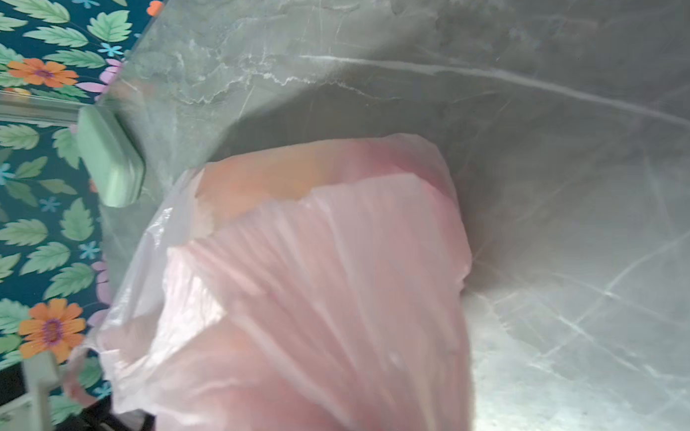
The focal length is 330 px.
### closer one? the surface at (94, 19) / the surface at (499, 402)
The surface at (499, 402)

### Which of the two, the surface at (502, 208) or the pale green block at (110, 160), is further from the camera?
The pale green block at (110, 160)

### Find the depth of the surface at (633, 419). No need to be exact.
~153mm

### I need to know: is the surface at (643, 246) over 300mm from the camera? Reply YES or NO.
NO

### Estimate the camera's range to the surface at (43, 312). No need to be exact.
~603mm

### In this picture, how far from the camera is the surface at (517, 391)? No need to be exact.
~184mm

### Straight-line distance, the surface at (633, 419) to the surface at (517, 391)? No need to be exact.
~48mm

